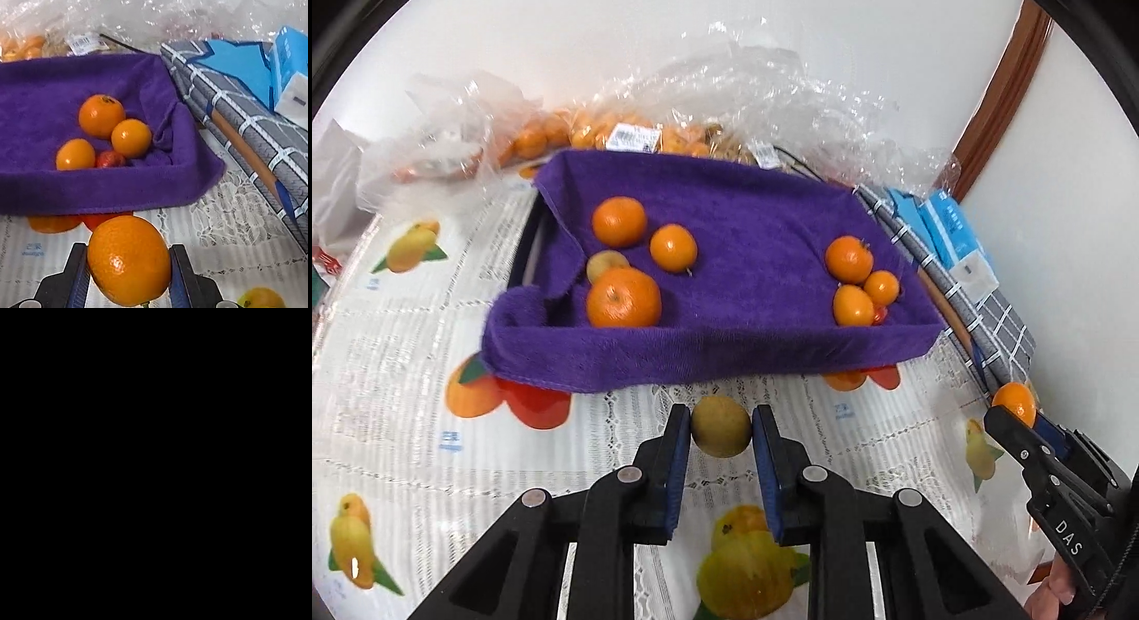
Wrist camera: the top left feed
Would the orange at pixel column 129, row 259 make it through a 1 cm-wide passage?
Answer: No.
